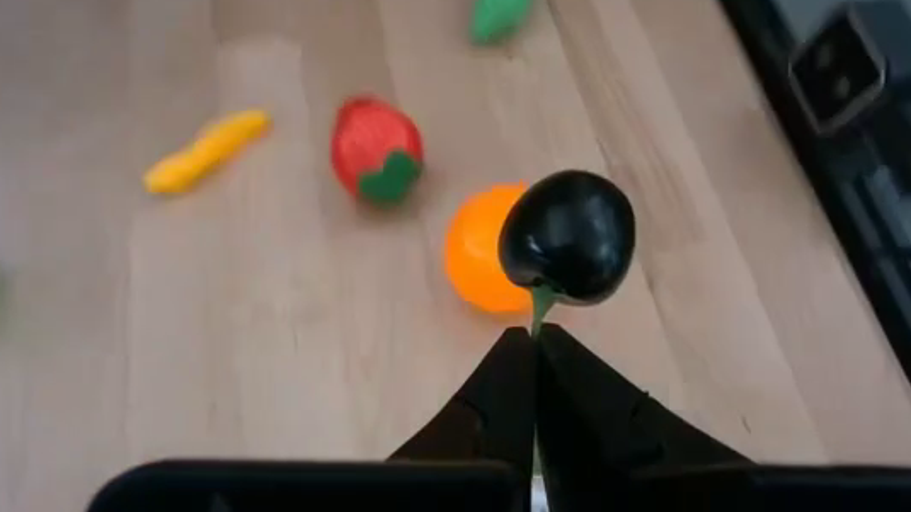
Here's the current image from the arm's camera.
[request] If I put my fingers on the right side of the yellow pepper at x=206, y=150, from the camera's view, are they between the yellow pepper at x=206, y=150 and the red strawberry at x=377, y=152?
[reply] yes
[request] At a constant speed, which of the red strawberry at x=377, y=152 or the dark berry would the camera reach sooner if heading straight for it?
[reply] the dark berry
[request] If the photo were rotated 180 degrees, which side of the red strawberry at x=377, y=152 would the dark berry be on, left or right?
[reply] left
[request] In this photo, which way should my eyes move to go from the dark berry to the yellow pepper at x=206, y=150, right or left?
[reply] left
